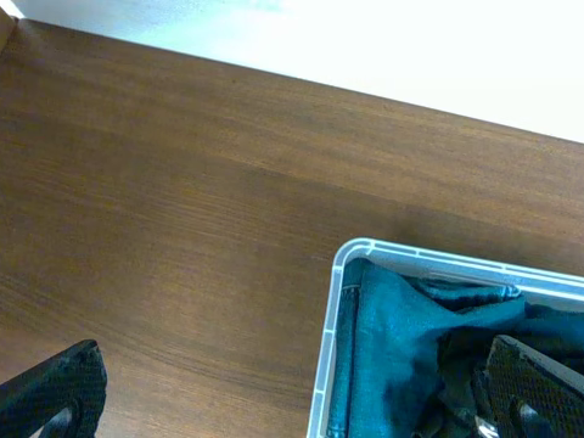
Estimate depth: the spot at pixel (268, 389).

18.1 inches

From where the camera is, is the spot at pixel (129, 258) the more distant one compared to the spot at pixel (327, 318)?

yes

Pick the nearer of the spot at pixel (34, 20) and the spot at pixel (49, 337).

the spot at pixel (49, 337)

